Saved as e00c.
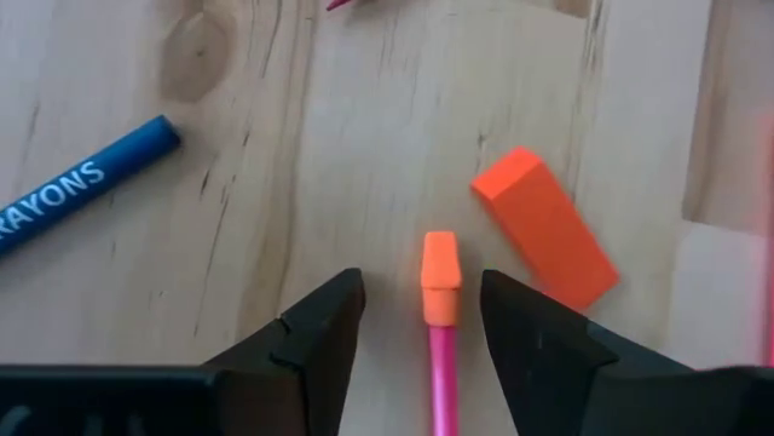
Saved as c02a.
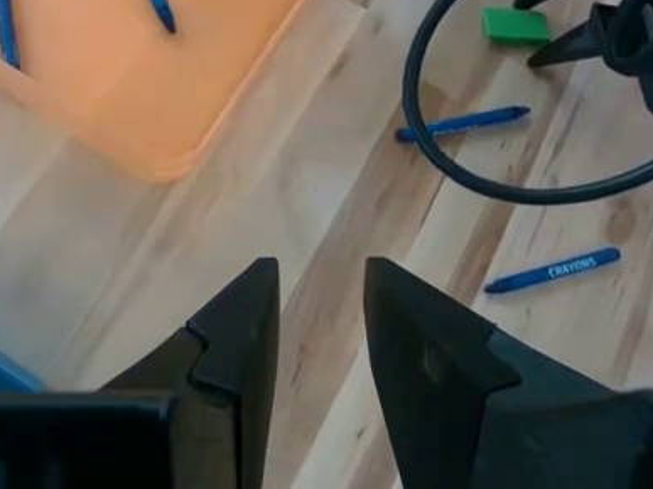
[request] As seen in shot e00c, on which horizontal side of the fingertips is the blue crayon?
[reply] left
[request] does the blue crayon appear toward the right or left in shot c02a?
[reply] right
